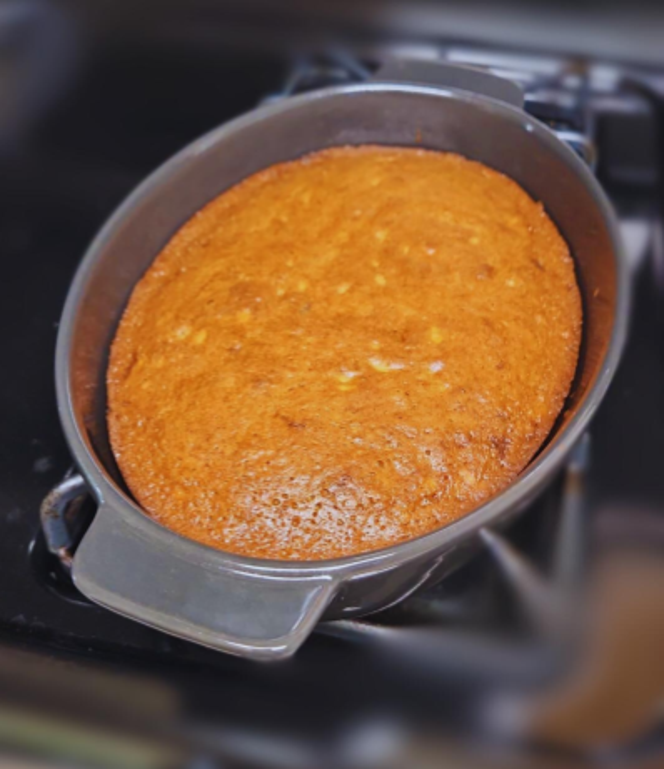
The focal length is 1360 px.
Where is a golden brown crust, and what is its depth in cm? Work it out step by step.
Pixel: (342, 354)
Opposite edges: (119, 464), (566, 247)
Size in the image = √((566 - 119)² + (464 - 247)²) = 497 px
Actual size ≈ 22.0 cm
Distance = focal length × actual size / size in the image = 1360 × 22.0 / 497 = 60.2 cm
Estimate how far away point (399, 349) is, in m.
0.593
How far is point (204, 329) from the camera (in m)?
0.620
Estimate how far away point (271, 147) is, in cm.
68.4
